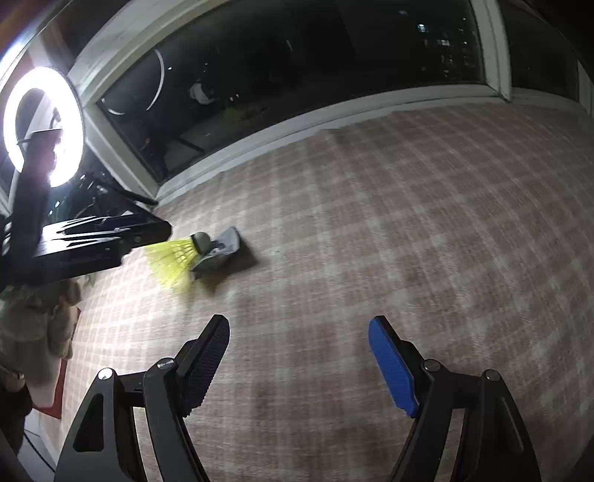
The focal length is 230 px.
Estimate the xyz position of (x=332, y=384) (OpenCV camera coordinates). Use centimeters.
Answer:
(2.2, 8.6, 13.6)

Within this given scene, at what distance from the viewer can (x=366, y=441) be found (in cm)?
10.2

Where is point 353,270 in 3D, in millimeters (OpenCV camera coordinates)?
(45, 12, 183)

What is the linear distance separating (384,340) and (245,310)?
13.7 cm

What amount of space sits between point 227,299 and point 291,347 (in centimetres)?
8.6

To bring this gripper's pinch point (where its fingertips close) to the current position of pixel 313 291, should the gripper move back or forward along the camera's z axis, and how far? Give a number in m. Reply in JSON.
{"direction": "forward", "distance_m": 0.056}

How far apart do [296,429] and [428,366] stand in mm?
106

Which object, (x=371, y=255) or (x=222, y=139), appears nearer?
(x=371, y=255)

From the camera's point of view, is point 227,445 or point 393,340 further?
point 227,445

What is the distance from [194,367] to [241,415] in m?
0.105

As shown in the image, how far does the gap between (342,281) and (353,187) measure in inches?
4.72

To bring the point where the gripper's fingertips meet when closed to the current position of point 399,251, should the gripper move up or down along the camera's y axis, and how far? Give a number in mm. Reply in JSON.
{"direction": "up", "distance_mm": 40}

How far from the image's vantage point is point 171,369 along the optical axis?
0.066 m

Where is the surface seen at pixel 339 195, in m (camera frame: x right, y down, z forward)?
(0.045, -0.067, 0.245)

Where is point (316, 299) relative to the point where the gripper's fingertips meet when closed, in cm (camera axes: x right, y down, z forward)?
(1.3, -0.2, 5.1)

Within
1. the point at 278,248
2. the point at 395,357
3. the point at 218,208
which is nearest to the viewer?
the point at 395,357

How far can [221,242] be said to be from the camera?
0.268m

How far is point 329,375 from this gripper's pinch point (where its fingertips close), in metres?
0.050

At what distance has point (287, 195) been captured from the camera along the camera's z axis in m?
0.279

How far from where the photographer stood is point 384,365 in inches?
3.46

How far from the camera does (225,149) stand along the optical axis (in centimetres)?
42.3

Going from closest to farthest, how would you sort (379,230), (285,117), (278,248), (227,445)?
1. (227,445)
2. (379,230)
3. (278,248)
4. (285,117)

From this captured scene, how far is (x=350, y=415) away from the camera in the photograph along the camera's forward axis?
0.388ft

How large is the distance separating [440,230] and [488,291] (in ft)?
0.226

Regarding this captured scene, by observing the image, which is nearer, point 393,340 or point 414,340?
point 393,340

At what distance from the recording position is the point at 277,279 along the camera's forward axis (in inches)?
8.15

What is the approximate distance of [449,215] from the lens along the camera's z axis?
0.575 ft
